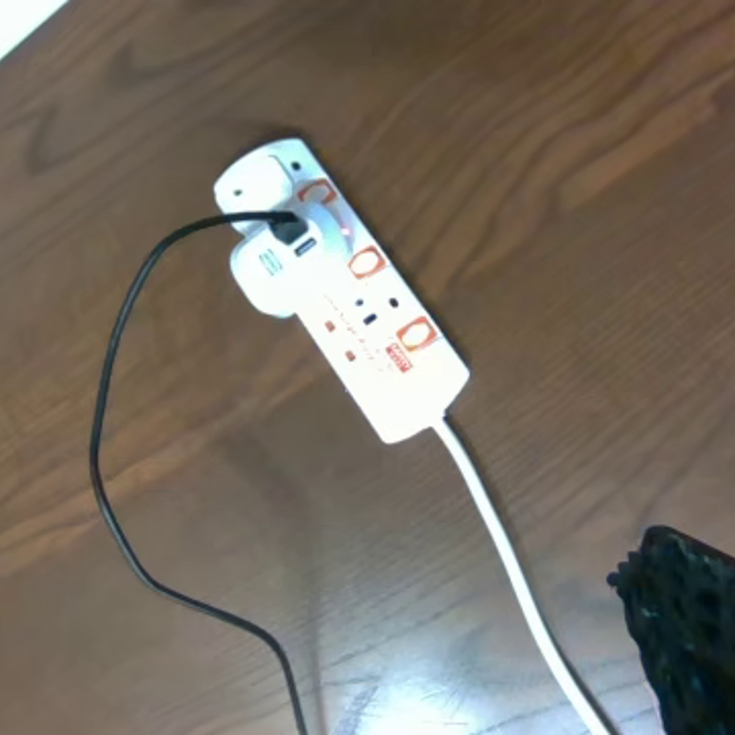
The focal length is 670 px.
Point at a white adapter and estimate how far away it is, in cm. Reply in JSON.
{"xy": [317, 274], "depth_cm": 38.3}
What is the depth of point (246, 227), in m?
0.428
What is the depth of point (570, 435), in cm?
39.0
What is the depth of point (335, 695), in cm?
41.8
